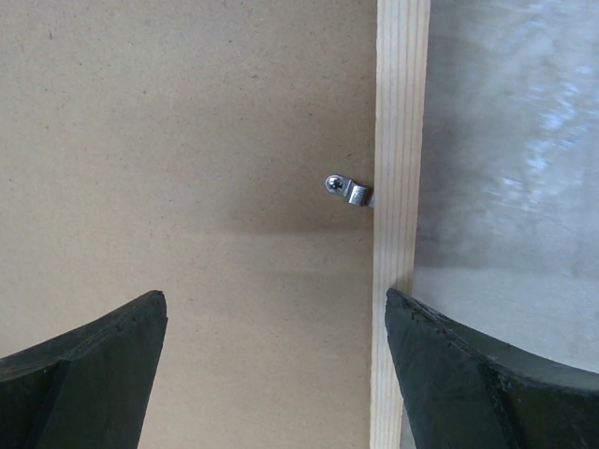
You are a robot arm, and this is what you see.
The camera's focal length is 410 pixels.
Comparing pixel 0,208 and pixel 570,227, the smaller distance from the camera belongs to pixel 570,227.
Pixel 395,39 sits 12.3 centimetres from the camera.
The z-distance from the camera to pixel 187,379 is 23.6 centimetres.
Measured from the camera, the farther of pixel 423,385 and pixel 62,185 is pixel 62,185.
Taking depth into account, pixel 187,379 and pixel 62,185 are 12.9 centimetres apart.
